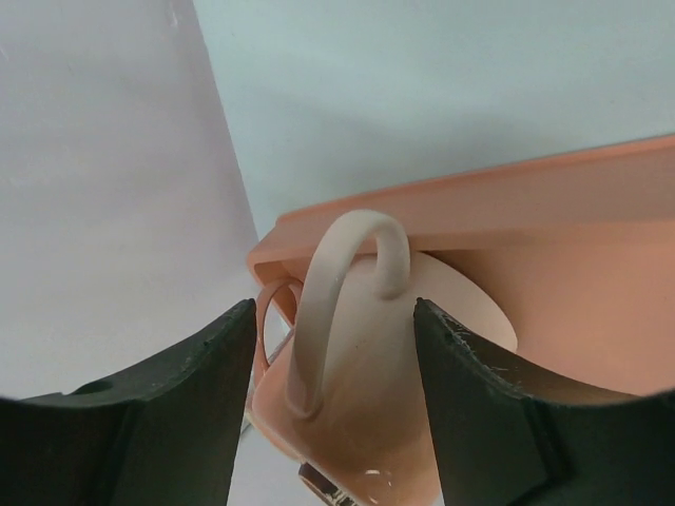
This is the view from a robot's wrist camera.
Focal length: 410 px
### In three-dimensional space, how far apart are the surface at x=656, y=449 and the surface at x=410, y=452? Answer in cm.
approx 10.5 cm

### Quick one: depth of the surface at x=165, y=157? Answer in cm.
About 23.8 cm.

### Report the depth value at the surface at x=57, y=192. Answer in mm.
I'd say 198 mm.

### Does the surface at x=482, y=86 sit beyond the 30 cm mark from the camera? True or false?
false

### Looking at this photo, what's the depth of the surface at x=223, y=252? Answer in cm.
The depth is 32.0 cm.

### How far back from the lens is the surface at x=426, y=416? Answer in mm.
The depth is 137 mm.

